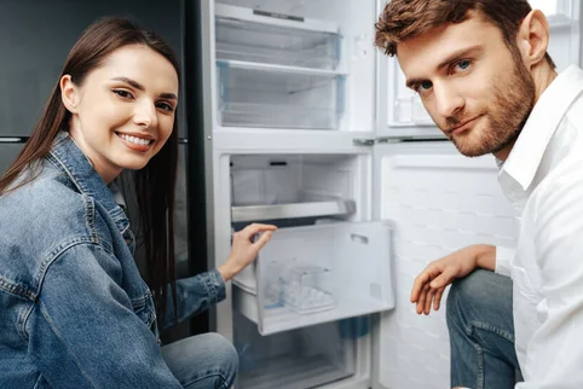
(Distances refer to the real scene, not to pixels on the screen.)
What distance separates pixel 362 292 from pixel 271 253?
355mm

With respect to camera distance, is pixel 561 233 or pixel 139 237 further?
pixel 139 237

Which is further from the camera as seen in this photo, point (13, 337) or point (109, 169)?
point (109, 169)

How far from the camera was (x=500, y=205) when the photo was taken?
4.27 ft

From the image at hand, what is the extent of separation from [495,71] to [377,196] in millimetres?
939

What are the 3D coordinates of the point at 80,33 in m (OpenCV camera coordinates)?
(-0.51, -0.39, 1.20)

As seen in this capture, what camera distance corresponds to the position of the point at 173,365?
1.09 m

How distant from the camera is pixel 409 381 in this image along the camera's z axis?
1.62m

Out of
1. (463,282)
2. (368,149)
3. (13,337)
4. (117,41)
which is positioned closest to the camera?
(13,337)

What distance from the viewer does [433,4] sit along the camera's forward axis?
78cm

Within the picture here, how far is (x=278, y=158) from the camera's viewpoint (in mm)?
1873

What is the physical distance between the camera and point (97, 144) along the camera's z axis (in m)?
0.91

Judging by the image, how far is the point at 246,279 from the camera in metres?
1.47

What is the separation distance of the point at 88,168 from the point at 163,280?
44cm

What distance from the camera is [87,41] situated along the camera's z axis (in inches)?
35.9

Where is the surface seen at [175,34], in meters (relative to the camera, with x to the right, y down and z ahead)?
(-0.31, -0.43, 1.32)

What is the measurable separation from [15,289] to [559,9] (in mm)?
1223

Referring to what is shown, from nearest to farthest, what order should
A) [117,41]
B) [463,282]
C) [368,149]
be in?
[117,41], [463,282], [368,149]

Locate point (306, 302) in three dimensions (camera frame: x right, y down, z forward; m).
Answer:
(0.05, 0.35, 1.59)

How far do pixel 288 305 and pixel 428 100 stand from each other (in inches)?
37.7

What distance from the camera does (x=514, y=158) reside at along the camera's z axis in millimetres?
766

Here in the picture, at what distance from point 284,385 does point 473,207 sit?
2.95ft

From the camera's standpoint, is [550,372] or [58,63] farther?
[58,63]
